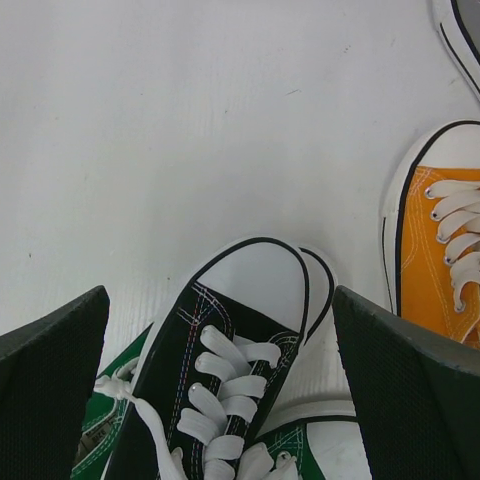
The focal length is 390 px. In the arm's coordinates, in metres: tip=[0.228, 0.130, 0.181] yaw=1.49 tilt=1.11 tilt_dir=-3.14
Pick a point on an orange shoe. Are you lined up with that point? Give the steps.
Orange shoe: at (450, 214)
Spot straight below the gripper: (243, 309)
Gap right in the image ≈ 0.138 m
Gap up in the image ≈ 0.064 m
Image right, in the arm's axes = (cos(yaw), sin(yaw)) = (cos(1.49), sin(1.49)) = (0.081, 0.997)
Image up, in the arm's axes = (-sin(yaw), cos(yaw)) = (-0.997, 0.081)
Move = gap right × image right + gap up × image up = 0.138 × (0.081, 0.997) + 0.064 × (-0.997, 0.081) = (-0.053, 0.143) m
Target = tip + move = (0.228, 0.130) + (-0.053, 0.143) = (0.175, 0.273) m
Length of the move = √((-0.053)² + 0.143²) = 0.153 m
Lined up (within 0.02 m)? 0.153 ≥ 0.02, so no
